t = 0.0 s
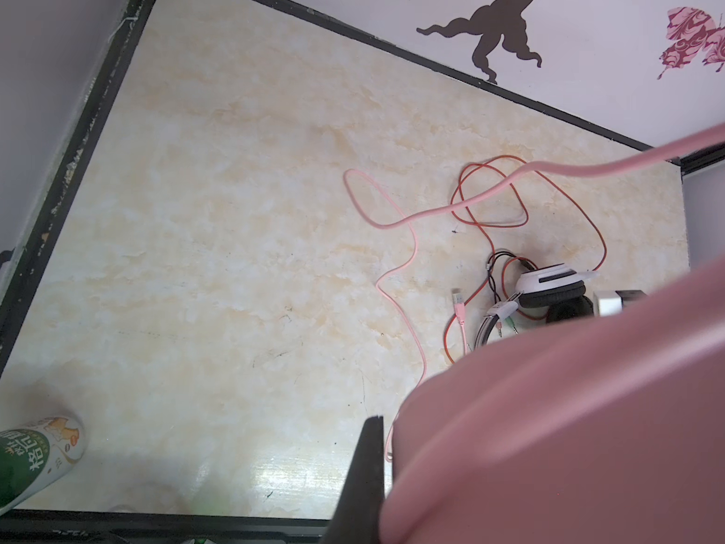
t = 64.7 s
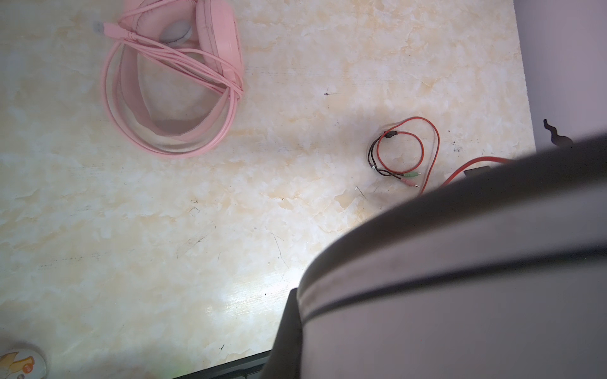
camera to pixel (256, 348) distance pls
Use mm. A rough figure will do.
347

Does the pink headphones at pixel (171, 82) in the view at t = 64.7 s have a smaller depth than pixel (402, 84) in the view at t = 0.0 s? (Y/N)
Y

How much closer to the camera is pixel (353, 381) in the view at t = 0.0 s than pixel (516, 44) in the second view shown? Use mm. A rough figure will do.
103

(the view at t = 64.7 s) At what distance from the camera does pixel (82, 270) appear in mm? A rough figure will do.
296

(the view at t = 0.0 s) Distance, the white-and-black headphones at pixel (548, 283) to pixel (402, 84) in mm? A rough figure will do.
410

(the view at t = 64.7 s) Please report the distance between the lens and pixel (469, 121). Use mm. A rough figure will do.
501

